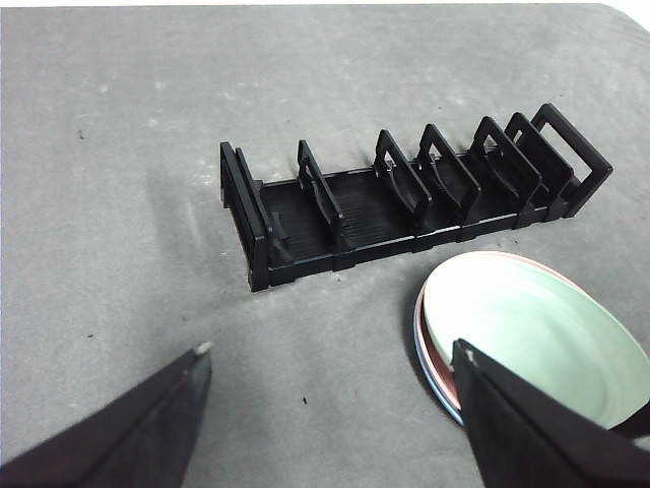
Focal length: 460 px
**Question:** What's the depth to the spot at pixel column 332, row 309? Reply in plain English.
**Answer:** From where the picture was taken, the spot at pixel column 332, row 309 is about 0.428 m away.

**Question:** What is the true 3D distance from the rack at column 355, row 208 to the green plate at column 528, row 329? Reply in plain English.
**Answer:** The real-world distance between the rack at column 355, row 208 and the green plate at column 528, row 329 is approximately 0.210 m.

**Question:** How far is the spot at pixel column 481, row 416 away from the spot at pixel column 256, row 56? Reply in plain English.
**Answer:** The 3D distance between the spot at pixel column 481, row 416 and the spot at pixel column 256, row 56 comes to 0.649 m.

